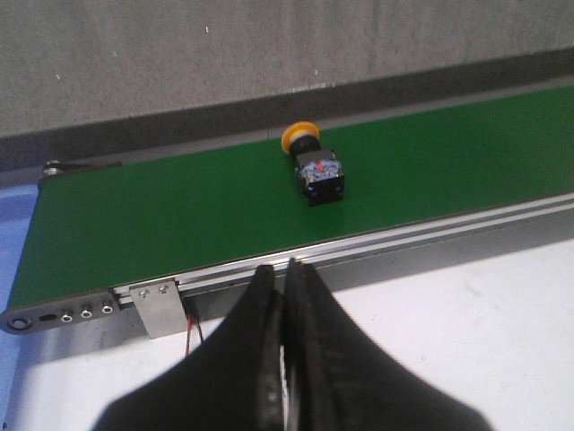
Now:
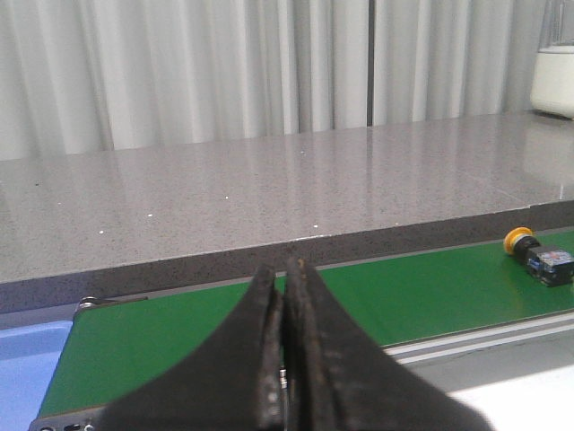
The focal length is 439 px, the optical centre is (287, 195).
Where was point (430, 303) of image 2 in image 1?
[447, 172]
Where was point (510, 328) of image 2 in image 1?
[536, 203]
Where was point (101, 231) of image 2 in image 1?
[58, 75]
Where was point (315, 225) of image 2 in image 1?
[314, 71]
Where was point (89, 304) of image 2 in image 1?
[55, 171]
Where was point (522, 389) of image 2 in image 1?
[532, 259]
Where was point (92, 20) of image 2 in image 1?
out of view
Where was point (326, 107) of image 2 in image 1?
out of view
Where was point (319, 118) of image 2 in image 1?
out of view
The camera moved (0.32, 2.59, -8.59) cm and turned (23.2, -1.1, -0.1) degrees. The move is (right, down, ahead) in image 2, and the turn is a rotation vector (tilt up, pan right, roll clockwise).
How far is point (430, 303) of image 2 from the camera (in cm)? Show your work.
Match in image 1: (447, 172)
Lens distortion: small
Without the rotation = (447, 172) rotated by (-23.2, 1.1, 0.1) degrees = (467, 357)
Parallax in y = 357 - 303 = 54 px
Pixels from centre = 357 - 195 = 162 px
Depth = (focal length × move down - pixels from centre × move ahead) / parallax = (439 × 2.59 - 162 × (-8.59)) / 54 = (1137.01 - (-1391.58)) / 54 = 2528.59 / 54 = 46.8 cm
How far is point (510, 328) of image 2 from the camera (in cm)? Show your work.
Match in image 1: (536, 203)
Lens distortion: small
Without the rotation = (536, 203) rotated by (-23.2, 1.1, 0.1) degrees = (572, 395)
Parallax in y = 395 - 328 = 67 px
Pixels from centre = 395 - 195 = 200 px
Depth = (focal length × move down - pixels from centre × move ahead) / parallax = (439 × 2.59 - 200 × (-8.59)) / 67 = (1137.01 - (-1718)) / 67 = 2855.01 / 67 = 42.6 cm
